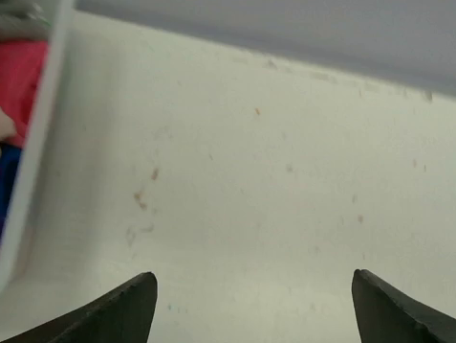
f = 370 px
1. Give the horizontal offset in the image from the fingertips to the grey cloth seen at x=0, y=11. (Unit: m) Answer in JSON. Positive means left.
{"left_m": 0.230}
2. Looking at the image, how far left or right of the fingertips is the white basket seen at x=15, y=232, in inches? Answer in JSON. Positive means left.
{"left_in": 8.2}
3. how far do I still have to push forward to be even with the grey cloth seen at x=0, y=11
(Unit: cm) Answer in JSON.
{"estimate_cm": 26.8}
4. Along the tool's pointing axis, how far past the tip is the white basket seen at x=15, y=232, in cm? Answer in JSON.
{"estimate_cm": 11.5}
